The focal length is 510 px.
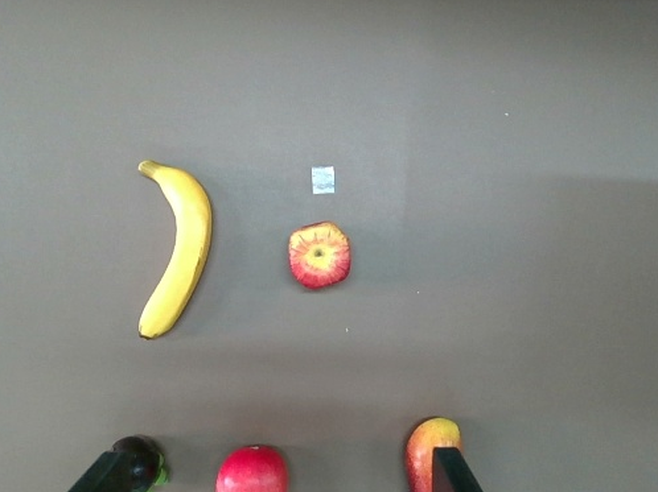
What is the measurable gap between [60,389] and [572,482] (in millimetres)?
592

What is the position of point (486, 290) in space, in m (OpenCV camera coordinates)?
(0.176, 0.051, 0.574)

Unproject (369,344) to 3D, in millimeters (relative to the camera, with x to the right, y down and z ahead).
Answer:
(45, 111, 570)

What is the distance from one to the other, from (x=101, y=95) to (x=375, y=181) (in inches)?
12.41

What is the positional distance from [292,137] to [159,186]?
0.513 ft

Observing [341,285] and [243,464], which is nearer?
[243,464]

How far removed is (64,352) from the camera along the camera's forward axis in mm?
558

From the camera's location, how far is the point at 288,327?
567mm

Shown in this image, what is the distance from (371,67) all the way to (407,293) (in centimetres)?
25.2

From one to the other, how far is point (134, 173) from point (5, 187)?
14.3cm

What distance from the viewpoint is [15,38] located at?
1.819ft

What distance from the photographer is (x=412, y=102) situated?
572 mm

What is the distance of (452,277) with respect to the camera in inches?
22.56

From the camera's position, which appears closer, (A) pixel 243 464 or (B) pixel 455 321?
(A) pixel 243 464

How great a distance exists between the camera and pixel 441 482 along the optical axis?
13.6 centimetres

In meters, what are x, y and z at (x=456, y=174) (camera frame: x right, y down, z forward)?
(0.141, -0.079, 0.574)

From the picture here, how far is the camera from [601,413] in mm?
578

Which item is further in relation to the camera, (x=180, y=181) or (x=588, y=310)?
(x=588, y=310)

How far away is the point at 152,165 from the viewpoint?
553 mm

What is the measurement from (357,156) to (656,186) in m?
0.337

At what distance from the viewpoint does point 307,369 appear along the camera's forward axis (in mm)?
567
